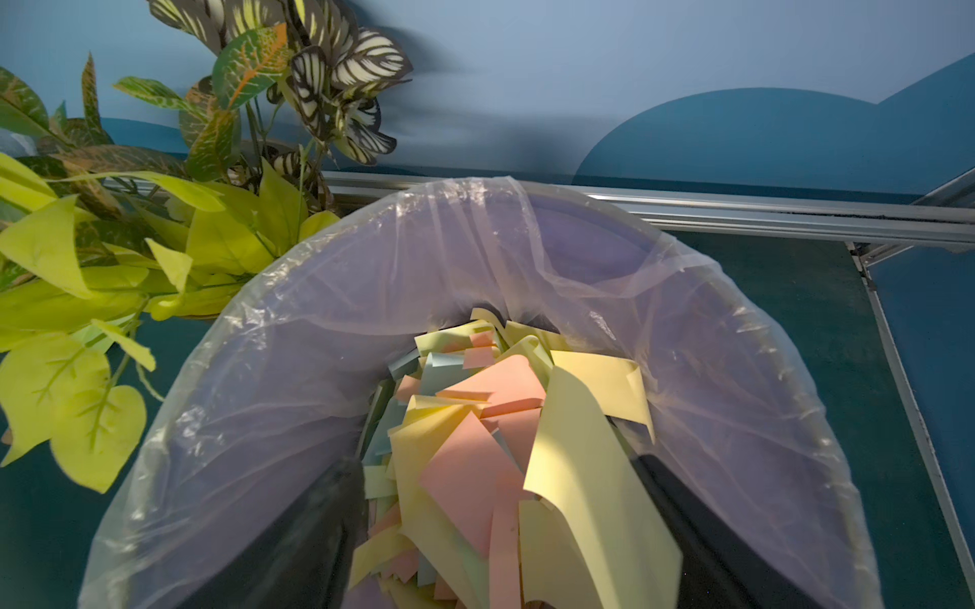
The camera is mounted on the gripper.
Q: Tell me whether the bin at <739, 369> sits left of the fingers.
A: No
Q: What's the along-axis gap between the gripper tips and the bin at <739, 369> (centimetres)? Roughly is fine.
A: About 5 centimetres
